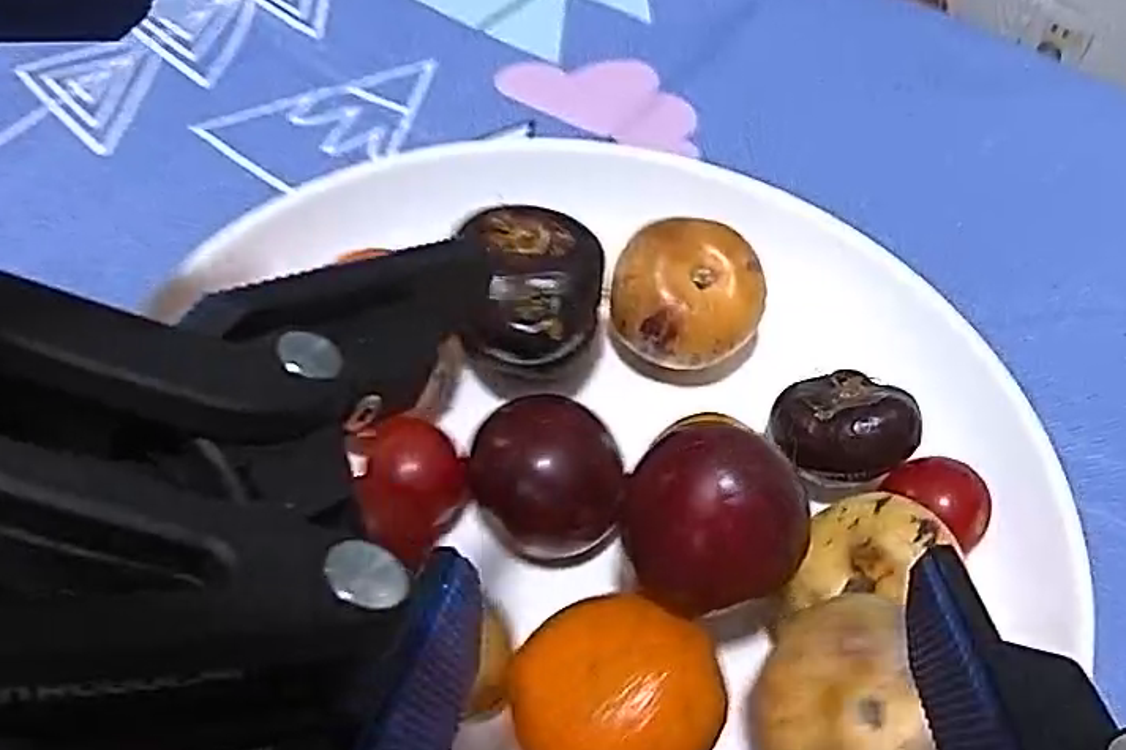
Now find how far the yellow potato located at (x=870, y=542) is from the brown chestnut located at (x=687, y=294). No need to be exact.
9 cm.
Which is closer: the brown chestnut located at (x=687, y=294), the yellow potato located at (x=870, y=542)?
The yellow potato.
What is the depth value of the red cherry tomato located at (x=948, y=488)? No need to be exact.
24 cm.
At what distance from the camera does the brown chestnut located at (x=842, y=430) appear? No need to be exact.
25 cm.
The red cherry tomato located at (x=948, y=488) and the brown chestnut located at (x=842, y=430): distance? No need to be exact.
3 cm.
